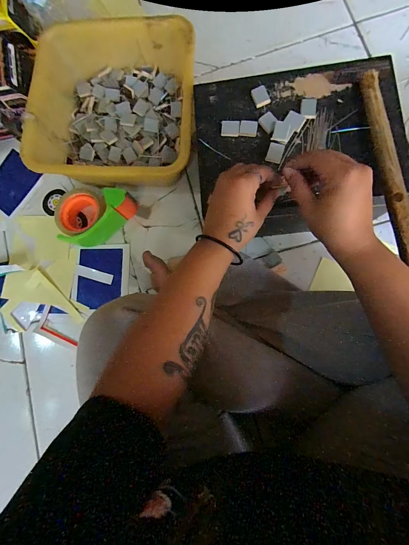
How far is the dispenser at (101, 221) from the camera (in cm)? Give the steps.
Opposite edges: (55, 213), (137, 213)
True size ~ 15.2 cm
Apparent size = 137 - 55 = 82 px
Focal length ~ 260 px
Depth = focal length * true size / apparent size = 260 * 15.2 / 82 = 48.2 cm
